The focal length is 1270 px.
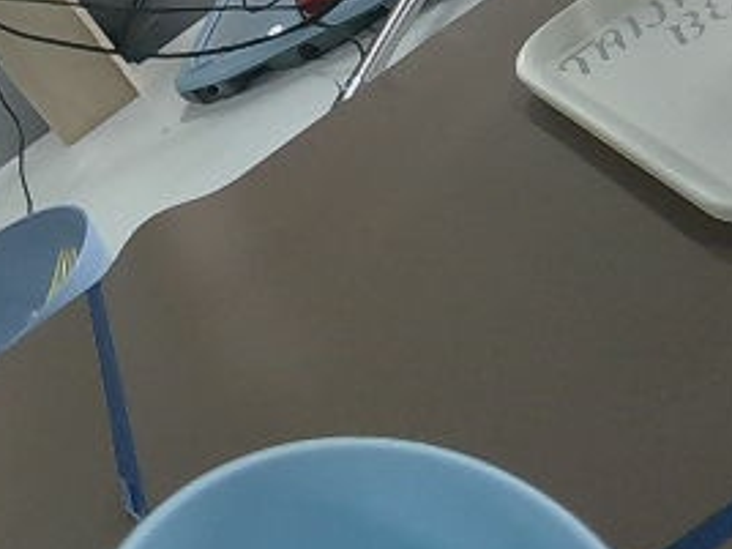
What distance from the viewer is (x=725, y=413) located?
1.240 feet

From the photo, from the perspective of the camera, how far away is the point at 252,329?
1.850 feet

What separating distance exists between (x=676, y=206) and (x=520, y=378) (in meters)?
0.087

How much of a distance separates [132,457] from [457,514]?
1.178 ft

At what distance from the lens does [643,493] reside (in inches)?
14.68

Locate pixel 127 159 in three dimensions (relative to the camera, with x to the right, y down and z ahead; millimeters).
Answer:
(-216, -103, 1132)

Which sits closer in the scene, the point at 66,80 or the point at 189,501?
the point at 189,501

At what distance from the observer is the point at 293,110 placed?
39.48 inches

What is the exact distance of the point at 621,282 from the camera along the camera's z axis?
0.448 metres

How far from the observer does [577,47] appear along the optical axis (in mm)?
582

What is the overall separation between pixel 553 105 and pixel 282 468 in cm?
38.9

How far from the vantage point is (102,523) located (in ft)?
1.686

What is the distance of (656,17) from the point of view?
22.34 inches

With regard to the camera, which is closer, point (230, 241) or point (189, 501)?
point (189, 501)

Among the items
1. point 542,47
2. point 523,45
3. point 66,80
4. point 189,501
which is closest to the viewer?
point 189,501

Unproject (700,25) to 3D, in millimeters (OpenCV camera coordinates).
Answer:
(141, -105, 543)

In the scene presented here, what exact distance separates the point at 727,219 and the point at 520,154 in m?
0.138

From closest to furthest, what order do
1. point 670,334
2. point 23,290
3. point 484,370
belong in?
point 670,334
point 484,370
point 23,290

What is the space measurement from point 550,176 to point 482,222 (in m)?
0.033

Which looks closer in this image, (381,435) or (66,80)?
(381,435)

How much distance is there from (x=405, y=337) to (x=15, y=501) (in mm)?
203

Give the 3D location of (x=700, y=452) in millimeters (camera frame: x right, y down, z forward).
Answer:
(94, 50, 373)

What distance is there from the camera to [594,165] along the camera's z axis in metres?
0.511
